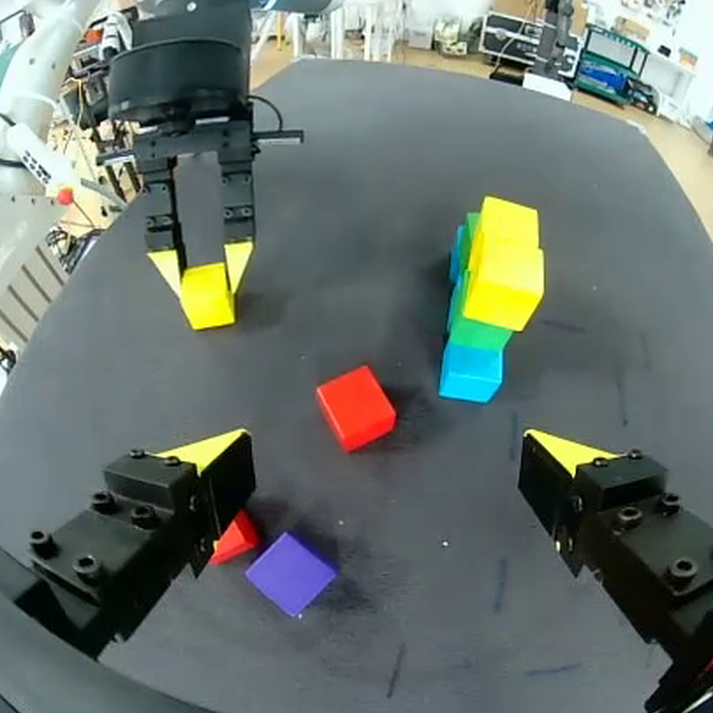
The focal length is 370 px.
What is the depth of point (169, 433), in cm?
18.2
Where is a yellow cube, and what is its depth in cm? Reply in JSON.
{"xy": [507, 282], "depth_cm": 15.4}
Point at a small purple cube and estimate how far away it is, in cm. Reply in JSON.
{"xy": [289, 574], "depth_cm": 12.3}
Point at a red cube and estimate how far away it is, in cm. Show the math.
Pixel: (360, 414)
Edge pixels: (328, 422), (383, 394)
Size in pixels = √((383 - 328)² + (422 - 394)²) = 62 px
True size ≈ 3.0 cm
Depth = focal length × true size / size in pixels = 370 × 3.0 / 62 = 17.9 cm
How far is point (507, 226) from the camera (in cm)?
17.6
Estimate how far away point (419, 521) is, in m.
0.169
